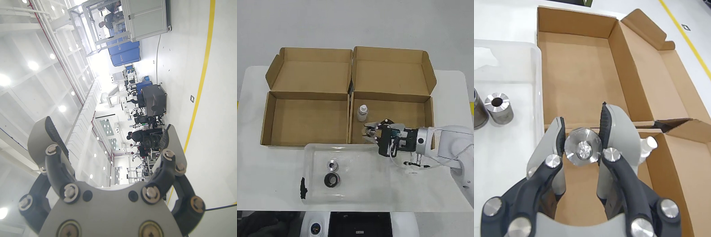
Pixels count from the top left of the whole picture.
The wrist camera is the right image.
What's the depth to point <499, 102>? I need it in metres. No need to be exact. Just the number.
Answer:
0.28
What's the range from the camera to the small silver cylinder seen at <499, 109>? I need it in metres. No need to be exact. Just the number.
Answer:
0.27
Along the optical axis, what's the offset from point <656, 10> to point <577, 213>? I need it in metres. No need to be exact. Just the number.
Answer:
-1.80
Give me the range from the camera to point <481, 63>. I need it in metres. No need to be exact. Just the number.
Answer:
0.29
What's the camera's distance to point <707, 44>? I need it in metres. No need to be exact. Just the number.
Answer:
2.09
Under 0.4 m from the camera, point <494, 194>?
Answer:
Yep.
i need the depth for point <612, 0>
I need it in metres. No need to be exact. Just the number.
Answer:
1.84
